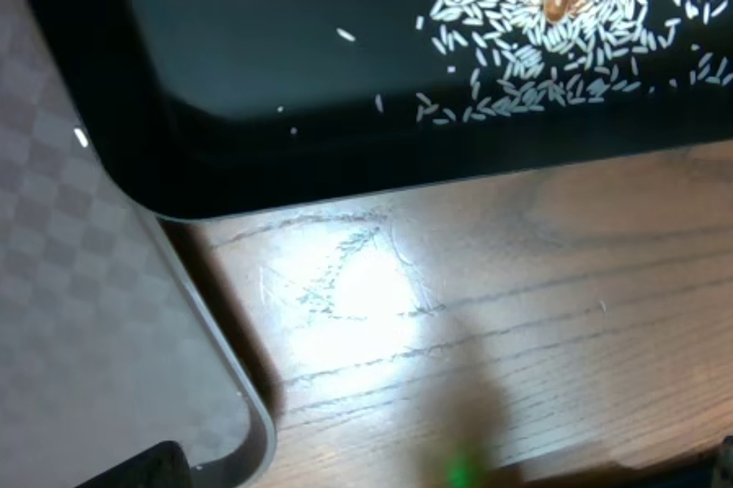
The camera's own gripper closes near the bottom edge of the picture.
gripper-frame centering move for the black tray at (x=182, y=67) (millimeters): left: 94; up: 66
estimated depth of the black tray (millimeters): 189
